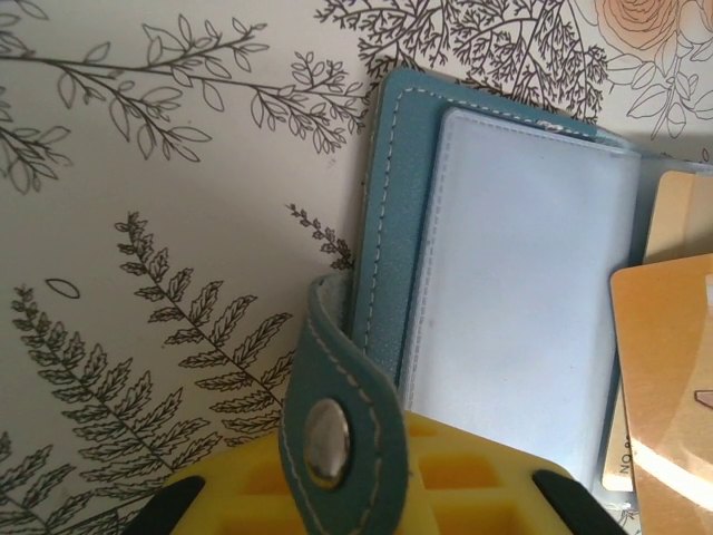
<question>To drag the card holder @ (513, 290) toward the middle of the image, which side of it do you hold, right or left?</question>
<answer>left</answer>
<question>If the camera rolled a half turn around its lens axis, which side of the image would the card holder @ (513, 290) be on, right or left?</question>
<answer>left</answer>
